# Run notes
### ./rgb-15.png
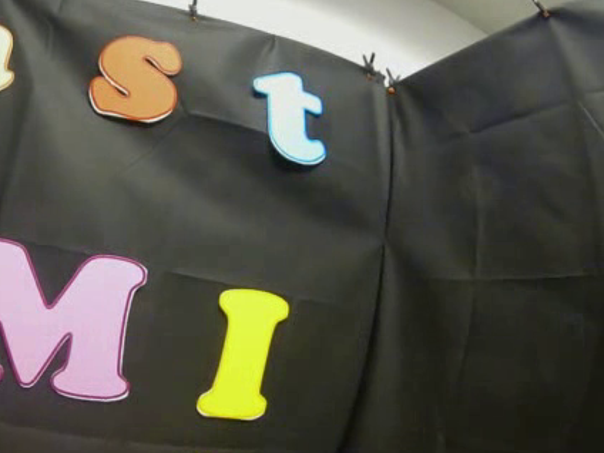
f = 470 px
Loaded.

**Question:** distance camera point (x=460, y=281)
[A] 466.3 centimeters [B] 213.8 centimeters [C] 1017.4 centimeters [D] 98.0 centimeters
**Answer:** [D]

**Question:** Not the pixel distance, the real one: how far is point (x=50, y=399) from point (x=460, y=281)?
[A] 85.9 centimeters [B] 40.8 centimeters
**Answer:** [A]

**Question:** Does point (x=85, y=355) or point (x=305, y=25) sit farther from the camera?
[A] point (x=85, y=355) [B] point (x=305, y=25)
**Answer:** [B]

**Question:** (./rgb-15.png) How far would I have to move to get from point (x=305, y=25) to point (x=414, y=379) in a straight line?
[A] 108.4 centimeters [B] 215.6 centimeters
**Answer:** [A]

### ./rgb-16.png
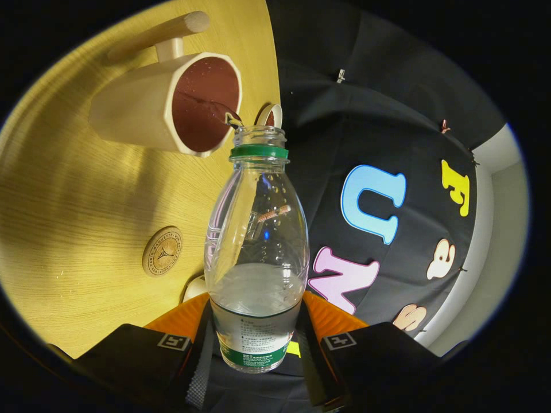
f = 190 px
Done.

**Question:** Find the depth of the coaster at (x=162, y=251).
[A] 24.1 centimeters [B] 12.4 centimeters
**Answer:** [A]

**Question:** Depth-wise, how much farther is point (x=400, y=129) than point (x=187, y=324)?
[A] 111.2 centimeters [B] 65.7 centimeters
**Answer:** [B]

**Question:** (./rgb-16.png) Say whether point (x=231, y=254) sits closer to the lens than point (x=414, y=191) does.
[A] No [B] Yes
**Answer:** [B]

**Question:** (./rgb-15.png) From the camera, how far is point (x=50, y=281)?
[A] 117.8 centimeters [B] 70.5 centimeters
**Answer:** [B]

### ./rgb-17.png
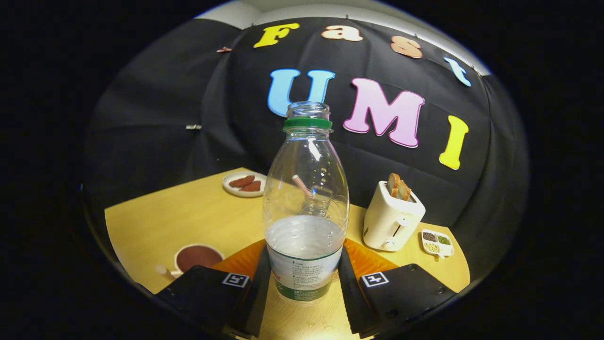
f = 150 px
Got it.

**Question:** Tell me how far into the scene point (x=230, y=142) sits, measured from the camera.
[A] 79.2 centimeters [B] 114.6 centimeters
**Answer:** [A]

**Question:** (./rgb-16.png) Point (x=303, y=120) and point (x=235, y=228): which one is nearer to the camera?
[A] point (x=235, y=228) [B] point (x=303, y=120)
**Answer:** [A]

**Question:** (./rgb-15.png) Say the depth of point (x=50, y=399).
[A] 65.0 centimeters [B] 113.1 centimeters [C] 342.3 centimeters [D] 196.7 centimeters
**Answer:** [A]

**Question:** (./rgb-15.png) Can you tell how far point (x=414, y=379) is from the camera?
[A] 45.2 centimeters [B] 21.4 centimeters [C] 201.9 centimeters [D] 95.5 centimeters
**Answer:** [D]

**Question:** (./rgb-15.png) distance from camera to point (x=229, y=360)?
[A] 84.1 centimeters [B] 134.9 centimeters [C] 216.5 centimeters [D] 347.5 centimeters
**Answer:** [A]

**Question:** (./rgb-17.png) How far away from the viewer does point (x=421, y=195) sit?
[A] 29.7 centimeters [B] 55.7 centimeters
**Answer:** [B]

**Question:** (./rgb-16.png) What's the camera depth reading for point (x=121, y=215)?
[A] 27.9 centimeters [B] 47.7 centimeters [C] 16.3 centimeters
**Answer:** [C]

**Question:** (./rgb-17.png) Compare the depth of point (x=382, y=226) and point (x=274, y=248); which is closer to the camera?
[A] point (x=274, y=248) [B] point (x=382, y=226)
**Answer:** [A]

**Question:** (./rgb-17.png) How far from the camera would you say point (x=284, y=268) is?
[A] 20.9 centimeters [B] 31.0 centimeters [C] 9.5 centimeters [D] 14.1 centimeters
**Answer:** [C]

